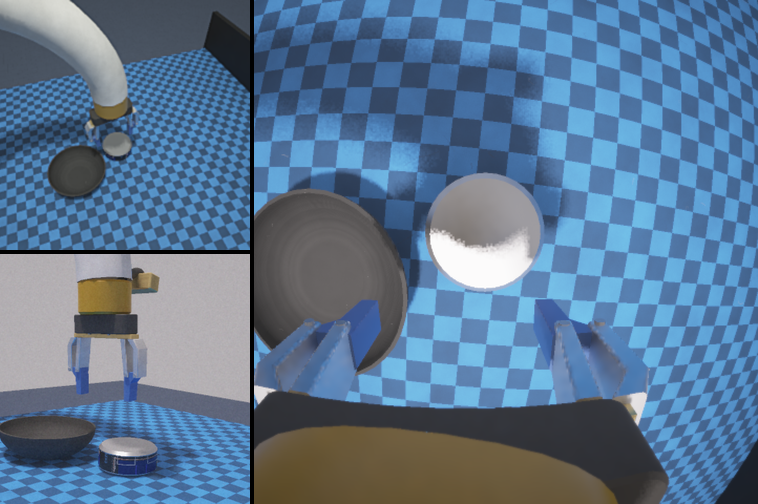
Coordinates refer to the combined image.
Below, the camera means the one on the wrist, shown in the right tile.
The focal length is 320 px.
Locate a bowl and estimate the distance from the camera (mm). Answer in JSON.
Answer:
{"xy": [319, 269], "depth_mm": 236}

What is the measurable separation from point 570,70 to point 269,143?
273mm

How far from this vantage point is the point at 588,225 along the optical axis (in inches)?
10.32

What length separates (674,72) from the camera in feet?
0.81

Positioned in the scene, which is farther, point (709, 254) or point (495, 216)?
point (709, 254)

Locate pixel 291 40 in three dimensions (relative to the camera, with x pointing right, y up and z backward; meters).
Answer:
(-0.193, 0.198, -0.197)

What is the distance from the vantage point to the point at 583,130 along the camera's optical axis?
24.7 centimetres

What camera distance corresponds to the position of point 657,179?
26.3 cm

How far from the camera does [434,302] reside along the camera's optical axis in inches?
10.14

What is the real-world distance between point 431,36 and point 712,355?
44.2 cm

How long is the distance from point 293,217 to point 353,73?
13.1cm

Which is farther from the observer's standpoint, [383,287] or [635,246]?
[635,246]

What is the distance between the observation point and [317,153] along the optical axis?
0.730 feet

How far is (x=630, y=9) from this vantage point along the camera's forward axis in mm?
231

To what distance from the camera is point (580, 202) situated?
0.26m

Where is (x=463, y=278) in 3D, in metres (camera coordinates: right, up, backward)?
(-0.030, -0.019, -0.221)

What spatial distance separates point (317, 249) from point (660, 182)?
30.9 centimetres

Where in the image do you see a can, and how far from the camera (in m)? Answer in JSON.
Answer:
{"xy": [484, 232], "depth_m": 0.217}

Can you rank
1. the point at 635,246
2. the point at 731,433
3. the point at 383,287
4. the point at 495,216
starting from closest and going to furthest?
the point at 495,216, the point at 383,287, the point at 635,246, the point at 731,433
